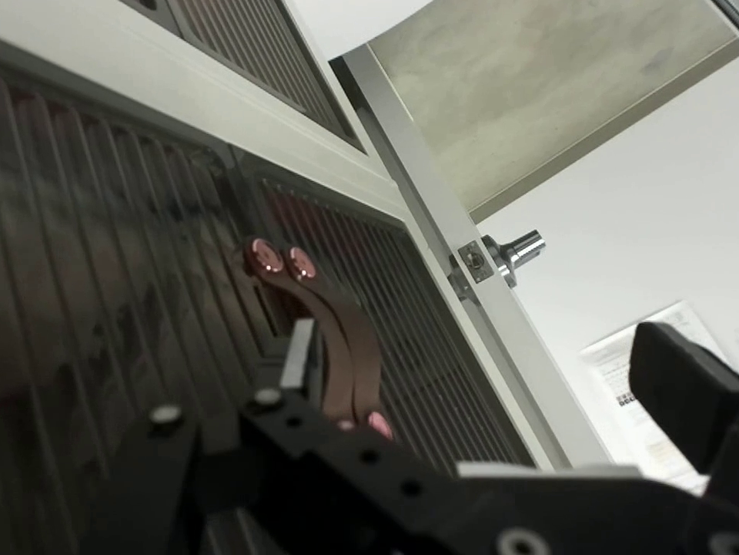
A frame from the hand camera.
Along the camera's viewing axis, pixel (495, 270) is 0.79 m out.
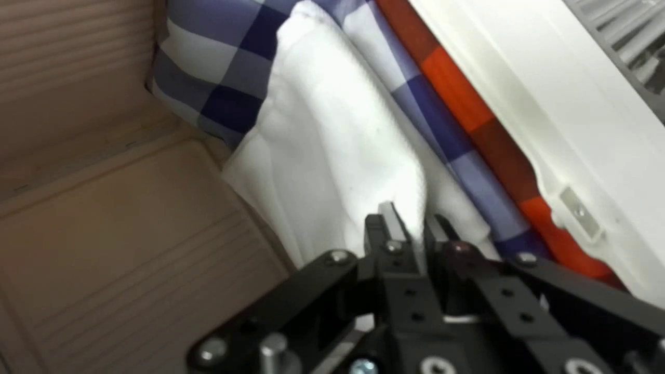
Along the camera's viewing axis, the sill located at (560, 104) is 0.15 m out.
